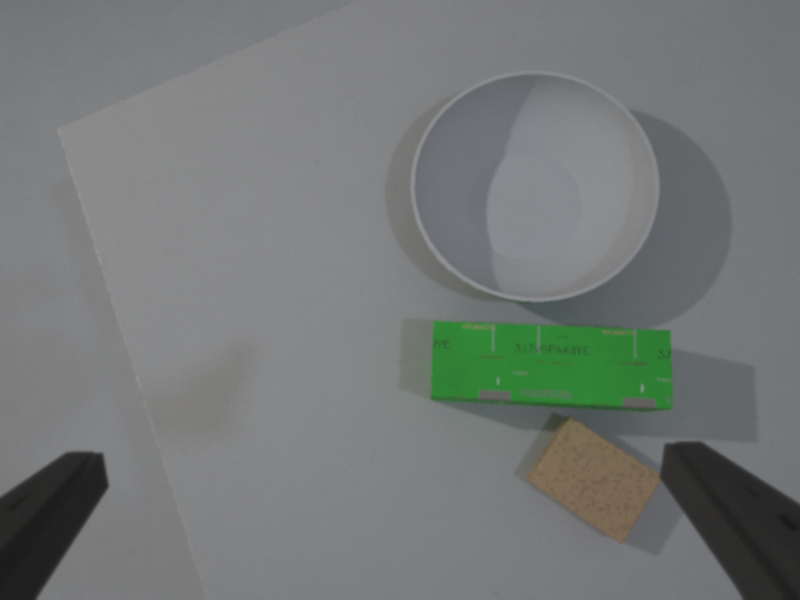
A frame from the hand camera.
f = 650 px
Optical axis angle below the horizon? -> 78 degrees.
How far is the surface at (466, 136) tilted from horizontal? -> 41 degrees.
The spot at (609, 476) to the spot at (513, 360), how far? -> 9.6 cm.
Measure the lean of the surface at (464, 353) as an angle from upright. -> 90 degrees.
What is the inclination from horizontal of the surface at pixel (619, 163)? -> 47 degrees.
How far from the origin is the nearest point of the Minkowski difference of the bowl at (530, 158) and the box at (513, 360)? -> 1.5 cm.
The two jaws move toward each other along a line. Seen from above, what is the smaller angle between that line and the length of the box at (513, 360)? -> 4 degrees.
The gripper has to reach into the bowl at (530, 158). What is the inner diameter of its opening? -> 15.1 cm.
